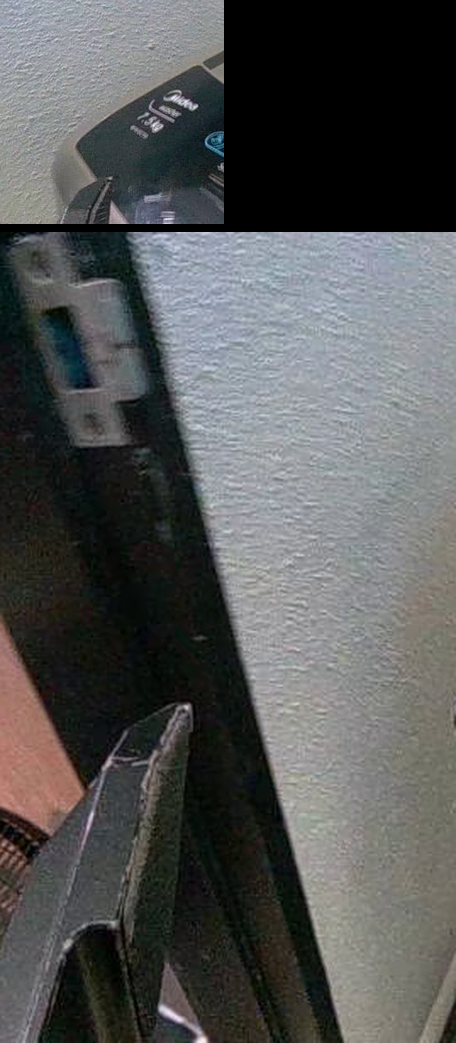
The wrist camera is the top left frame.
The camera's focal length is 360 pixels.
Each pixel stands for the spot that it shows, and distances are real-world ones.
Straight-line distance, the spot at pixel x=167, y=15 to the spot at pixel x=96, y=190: 36.2 centimeters.
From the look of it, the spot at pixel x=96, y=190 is 9.4 centimeters from the camera.
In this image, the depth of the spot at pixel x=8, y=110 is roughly 37.0 centimeters.
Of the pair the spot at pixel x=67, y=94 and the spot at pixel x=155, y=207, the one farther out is the spot at pixel x=67, y=94.
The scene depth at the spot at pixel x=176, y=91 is 20.3 centimeters.
